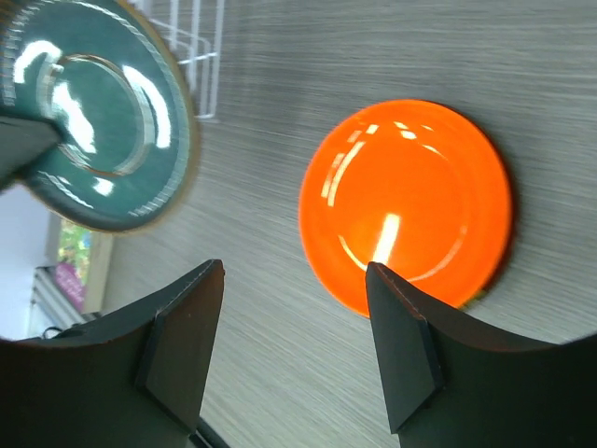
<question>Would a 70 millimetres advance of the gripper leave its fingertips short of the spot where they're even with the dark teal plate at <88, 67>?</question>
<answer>Yes.</answer>
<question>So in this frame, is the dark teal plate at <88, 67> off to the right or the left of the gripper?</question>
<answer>left</answer>
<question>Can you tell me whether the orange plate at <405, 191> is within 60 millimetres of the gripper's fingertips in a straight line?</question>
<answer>No.</answer>
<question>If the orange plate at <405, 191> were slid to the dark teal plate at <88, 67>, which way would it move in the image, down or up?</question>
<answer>up</answer>
